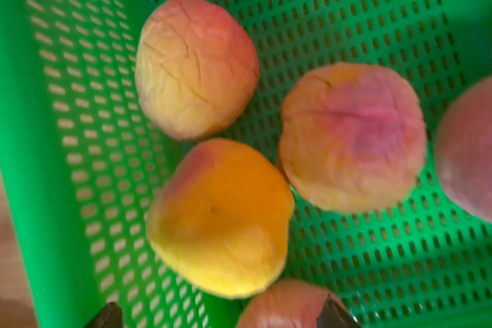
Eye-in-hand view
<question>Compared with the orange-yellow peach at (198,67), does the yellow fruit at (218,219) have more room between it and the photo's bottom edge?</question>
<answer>no</answer>
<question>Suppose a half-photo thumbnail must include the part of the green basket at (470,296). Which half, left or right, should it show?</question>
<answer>right</answer>
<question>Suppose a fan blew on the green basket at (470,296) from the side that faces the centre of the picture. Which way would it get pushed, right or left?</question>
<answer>right</answer>
